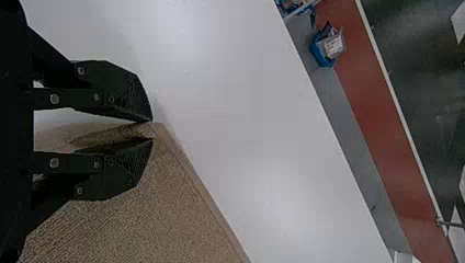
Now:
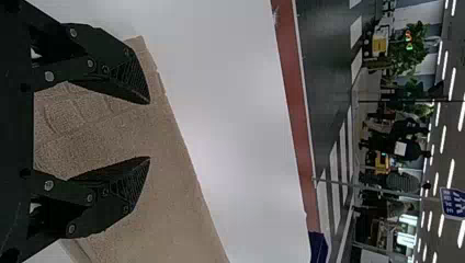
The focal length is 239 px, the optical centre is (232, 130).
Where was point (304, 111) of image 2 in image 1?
[403, 135]
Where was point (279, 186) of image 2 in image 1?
out of view
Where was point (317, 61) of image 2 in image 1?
[410, 71]
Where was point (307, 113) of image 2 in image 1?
[409, 136]
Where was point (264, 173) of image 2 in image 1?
out of view
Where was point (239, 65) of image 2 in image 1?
[248, 170]
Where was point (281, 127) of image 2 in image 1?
[357, 233]
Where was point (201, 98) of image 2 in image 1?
out of view
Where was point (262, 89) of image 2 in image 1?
[305, 189]
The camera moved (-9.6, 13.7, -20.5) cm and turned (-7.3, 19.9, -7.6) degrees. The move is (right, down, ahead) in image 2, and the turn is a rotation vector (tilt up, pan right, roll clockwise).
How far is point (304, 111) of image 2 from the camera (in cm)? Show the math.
Same point in image 1: (403, 135)
Lens distortion: small
Without the rotation = (403, 135) rotated by (7.3, -19.9, 7.6) degrees = (299, 120)
Disparity in y = 120 − 111 = 9 px, too small to triangulate
Depth ≈ 322.9 cm
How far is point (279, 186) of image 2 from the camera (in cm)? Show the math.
Same point in image 1: out of view, so can't triangulate
Depth ≈ 66.1 cm
